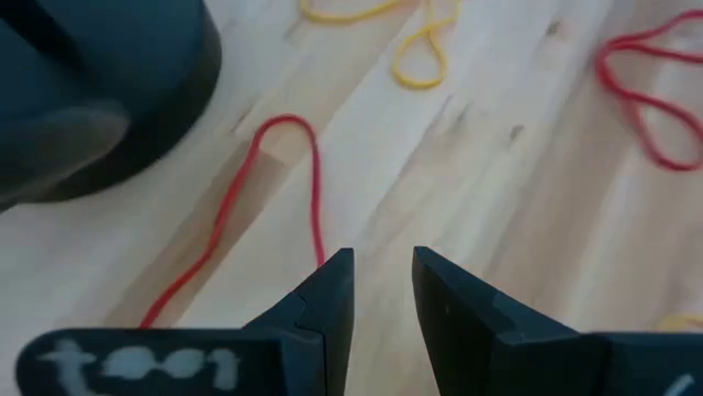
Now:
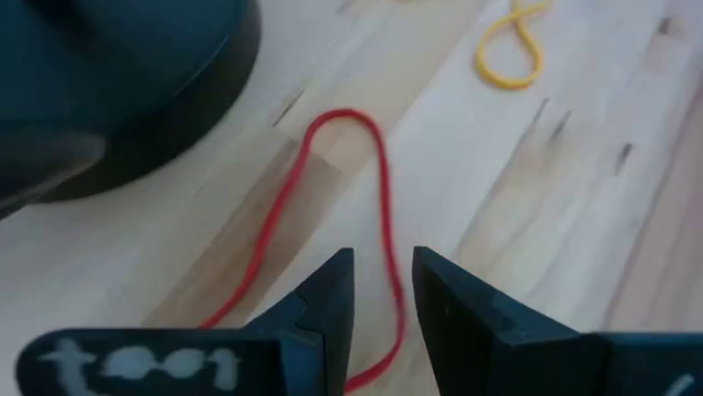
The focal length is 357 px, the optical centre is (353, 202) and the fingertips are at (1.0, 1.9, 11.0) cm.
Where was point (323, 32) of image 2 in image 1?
[272, 54]
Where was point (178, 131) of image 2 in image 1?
[154, 139]
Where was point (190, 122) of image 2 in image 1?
[166, 131]
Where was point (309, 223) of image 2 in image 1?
[254, 208]
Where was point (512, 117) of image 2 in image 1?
[421, 111]
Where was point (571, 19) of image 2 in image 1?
[475, 28]
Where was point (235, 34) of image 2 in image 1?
[201, 56]
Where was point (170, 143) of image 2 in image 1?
[149, 149]
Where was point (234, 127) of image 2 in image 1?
[200, 134]
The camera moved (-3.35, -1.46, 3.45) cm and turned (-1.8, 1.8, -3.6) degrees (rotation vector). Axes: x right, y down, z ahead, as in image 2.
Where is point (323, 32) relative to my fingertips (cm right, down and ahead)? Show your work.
Match in image 1: (272, 54)
Lens distortion: small
Corrected for the turn = (272, 54) rotated by (1.8, -1.8, 3.6) degrees = (269, 34)
Parallax in x = 269 - 323 = -54 px
Pixels from centre = 269 - 353 = -84 px
Depth = (focal length * move right - pixels from centre * move ahead) / parallax = (357 * (-3.35) - (-84) * 3.45) / (-54) = (-1195.95 - (-289.8)) / (-54) = -906.15 / (-54) = 16.8 cm
Right of the camera = (x - centre x) * depth / focal length = (323 - 353) * 16.8 / 357 = -1.4 cm
Down from the camera = (y - centre y) * depth / focal length = (32 - 202) * 16.8 / 357 = -8.0 cm
From the fingertips = (right, down, depth) - fingertips = (-1.4, -8.0, 16.8) - (1.0, 1.9, 11.0) = (-2.4, -9.9, 5.8) cm
Would closing now pinch that exact spot? no
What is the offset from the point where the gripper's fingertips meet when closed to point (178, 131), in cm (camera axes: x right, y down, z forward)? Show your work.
Match in image 1: (154, 139)
Lens distortion: small
Corrected for the turn = (154, 139) rotated by (1.8, -1.8, 3.6) degrees = (142, 113)
Parallax in x = 142 - 178 = -36 px
Pixels from centre = 142 - 353 = -211 px
Depth = (focal length * move right - pixels from centre * move ahead) / parallax = (357 * (-3.35) - (-211) * 3.45) / (-36) = (-1195.95 - (-727.95)) / (-36) = -468 / (-36) = 13.0 cm
Right of the camera = (x - centre x) * depth / focal length = (178 - 353) * 13.0 / 357 = -6.4 cm
Down from the camera = (y - centre y) * depth / focal length = (131 - 202) * 13.0 / 357 = -2.6 cm
From the fingertips = (right, down, depth) - fingertips = (-6.4, -2.6, 13.0) - (1.0, 1.9, 11.0) = (-7.4, -4.5, 2.0) cm
Would closing now pinch that exact spot? no
